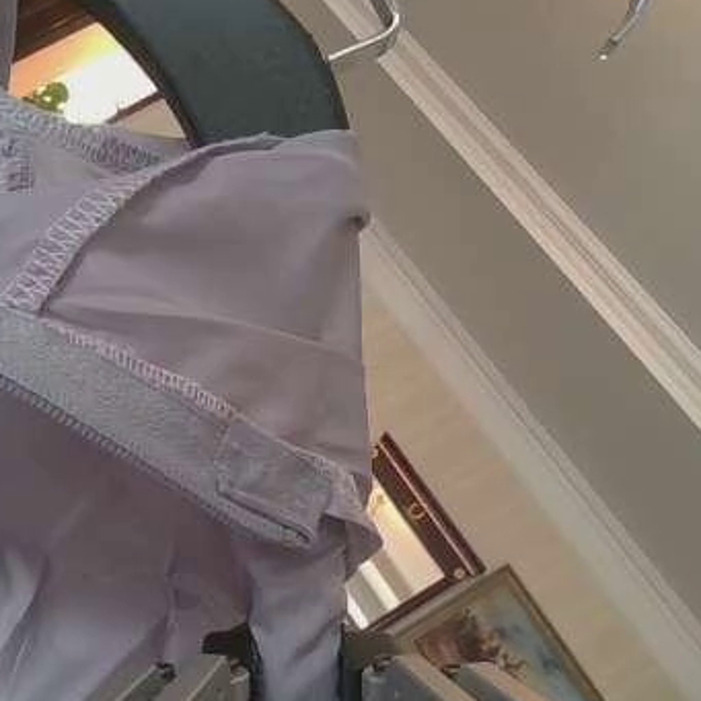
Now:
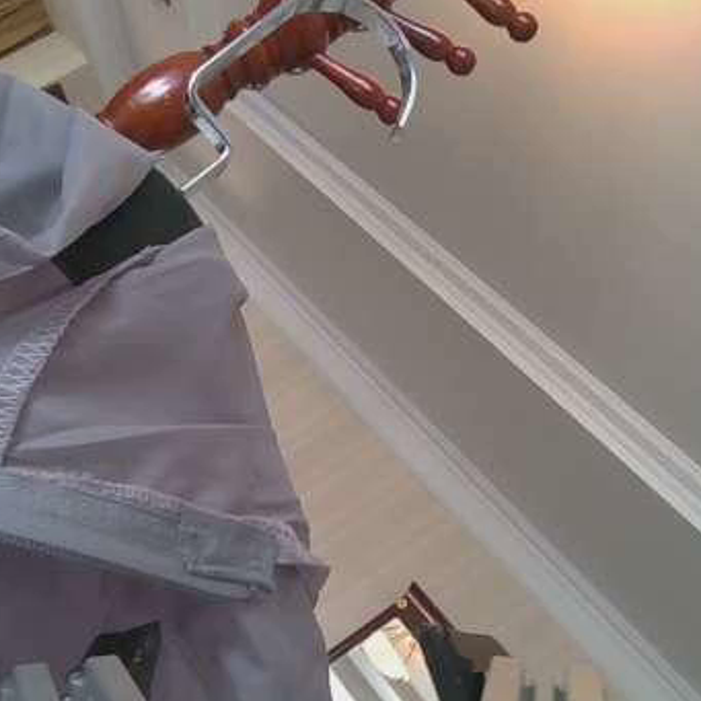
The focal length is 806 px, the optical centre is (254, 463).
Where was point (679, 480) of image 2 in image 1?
[663, 347]
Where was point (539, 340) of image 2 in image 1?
[543, 190]
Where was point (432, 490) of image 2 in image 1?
[415, 342]
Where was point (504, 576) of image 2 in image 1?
[476, 434]
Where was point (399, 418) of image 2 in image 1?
[389, 265]
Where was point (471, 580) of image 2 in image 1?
[443, 435]
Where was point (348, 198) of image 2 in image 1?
[359, 15]
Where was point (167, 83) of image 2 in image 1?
out of view
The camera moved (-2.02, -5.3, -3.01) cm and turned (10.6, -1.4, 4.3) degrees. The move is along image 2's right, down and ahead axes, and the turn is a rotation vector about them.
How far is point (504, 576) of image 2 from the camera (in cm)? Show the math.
Same point in image 1: (476, 434)
Lens distortion: small
Without the rotation = (476, 434) rotated by (-10.6, 1.4, -4.3) degrees = (502, 567)
Shift in y = 567 - 576 = -9 px, too small to triangulate
Depth by eye ≈ 373.4 cm
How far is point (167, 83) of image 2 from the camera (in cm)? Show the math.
Same point in image 1: out of view, so can't triangulate
Depth by eye ≈ 82.2 cm
